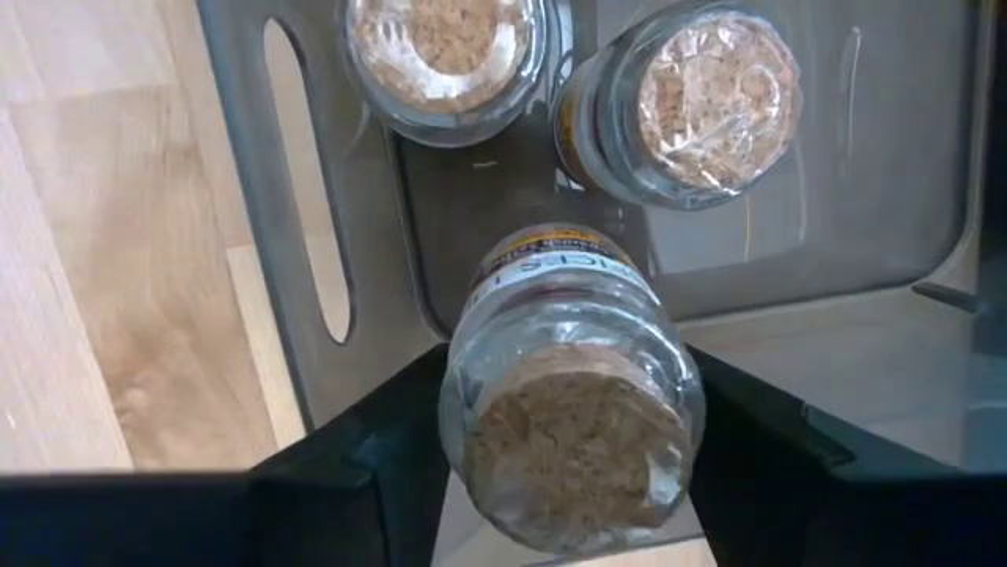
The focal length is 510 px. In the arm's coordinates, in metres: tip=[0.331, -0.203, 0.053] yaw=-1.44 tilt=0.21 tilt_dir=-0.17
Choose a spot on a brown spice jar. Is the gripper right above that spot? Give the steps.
Brown spice jar: pixel (570, 392)
Spot straight below the gripper: (553, 369)
Gap right in the image: about -0.005 m, after correcting for the viewing angle (in raw pixels, the point is right of the landing spot)
Gap up in the image: about 0.012 m, after correcting for the viewing angle (in raw pixels, the point is below the landing spot)
Image right, in the arm's axes = (cos(yaw), sin(yaw)) = (cos(-1.44), sin(-1.44)) = (0.130, -0.991)
Image up, in the arm's axes = (-sin(yaw), cos(yaw)) = (0.991, 0.130)
Move = gap right * image right + gap up * image up = -0.005 * (0.130, -0.991) + 0.012 * (0.991, 0.130) = (0.011, 0.007) m
New position = tip + move = (0.331, -0.203) + (0.011, 0.007) = (0.342, -0.196) m
Length of the move = sqrt(0.011^2 + 0.007^2) = 0.013 m
Lined up (within 0.02 m)? 0.013 < 0.02, so yes
